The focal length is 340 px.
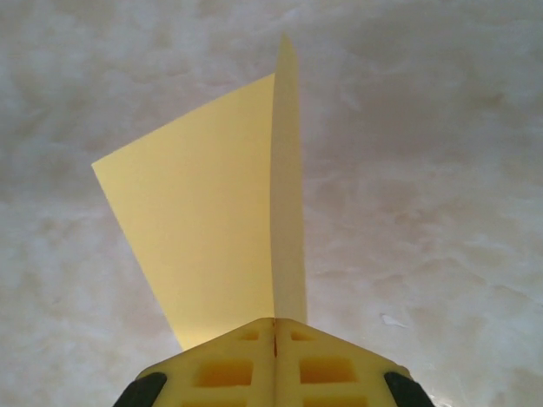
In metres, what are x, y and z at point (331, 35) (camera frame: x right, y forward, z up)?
(0.042, 0.241, 0.119)

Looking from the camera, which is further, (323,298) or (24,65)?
(24,65)

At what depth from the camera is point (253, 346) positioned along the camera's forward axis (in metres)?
0.074

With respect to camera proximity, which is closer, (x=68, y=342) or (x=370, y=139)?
(x=370, y=139)

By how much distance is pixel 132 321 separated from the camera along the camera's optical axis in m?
0.279

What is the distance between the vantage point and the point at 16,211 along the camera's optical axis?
32.0 centimetres

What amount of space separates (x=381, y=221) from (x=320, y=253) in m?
0.047

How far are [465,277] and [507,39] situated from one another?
14.9cm

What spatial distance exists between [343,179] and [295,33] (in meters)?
0.112

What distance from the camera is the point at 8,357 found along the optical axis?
1.035 ft

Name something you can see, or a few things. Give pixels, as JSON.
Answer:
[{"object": "paper", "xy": [211, 229]}]

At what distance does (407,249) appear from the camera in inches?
8.73

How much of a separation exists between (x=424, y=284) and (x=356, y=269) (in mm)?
43

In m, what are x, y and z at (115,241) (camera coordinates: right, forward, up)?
(-0.131, 0.286, -0.032)

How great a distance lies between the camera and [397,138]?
226mm

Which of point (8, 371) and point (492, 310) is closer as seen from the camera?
point (492, 310)

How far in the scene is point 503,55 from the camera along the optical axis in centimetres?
21.0

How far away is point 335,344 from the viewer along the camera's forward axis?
0.074m
